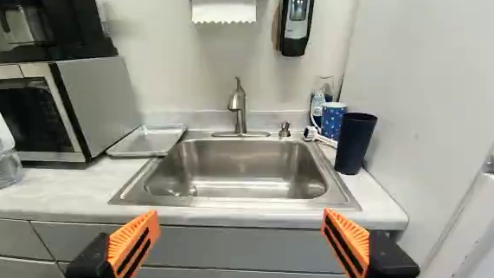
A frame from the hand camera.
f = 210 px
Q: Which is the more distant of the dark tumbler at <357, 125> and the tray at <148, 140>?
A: The tray.
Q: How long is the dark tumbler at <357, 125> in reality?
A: 7.0 inches.
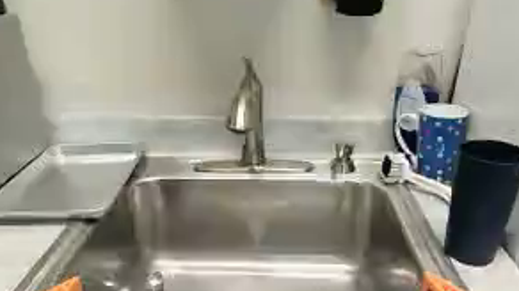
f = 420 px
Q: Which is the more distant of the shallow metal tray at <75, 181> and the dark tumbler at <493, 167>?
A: The shallow metal tray.
